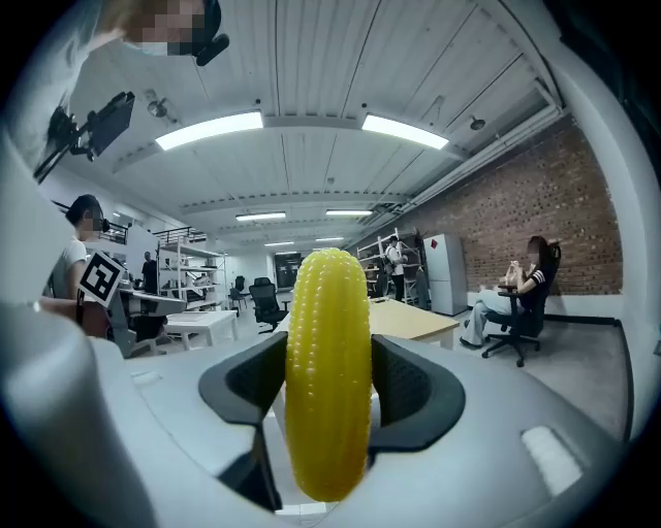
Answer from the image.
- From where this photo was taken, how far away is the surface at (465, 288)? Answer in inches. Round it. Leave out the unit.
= 94
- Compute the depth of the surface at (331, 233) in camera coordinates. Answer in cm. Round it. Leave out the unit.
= 536
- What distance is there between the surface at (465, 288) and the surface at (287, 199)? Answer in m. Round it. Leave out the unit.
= 3.99
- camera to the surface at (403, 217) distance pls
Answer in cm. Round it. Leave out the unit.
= 418
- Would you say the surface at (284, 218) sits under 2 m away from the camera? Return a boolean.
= false
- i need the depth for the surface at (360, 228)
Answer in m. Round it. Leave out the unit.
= 5.35
